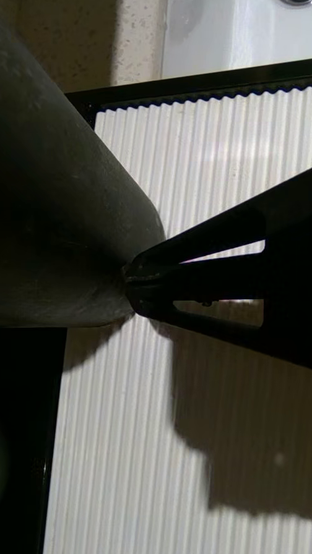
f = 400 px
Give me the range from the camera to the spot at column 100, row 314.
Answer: 14 cm.
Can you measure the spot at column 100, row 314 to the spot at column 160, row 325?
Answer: 3 cm.
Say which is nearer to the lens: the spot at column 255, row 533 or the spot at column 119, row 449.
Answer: The spot at column 255, row 533.
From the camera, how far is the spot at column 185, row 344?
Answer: 15 cm.
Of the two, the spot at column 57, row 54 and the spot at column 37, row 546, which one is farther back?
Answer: The spot at column 57, row 54.
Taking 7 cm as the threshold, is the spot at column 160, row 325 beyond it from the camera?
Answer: Yep.
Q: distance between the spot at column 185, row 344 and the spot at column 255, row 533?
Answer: 7 cm.
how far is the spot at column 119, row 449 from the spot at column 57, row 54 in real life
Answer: 26 cm.
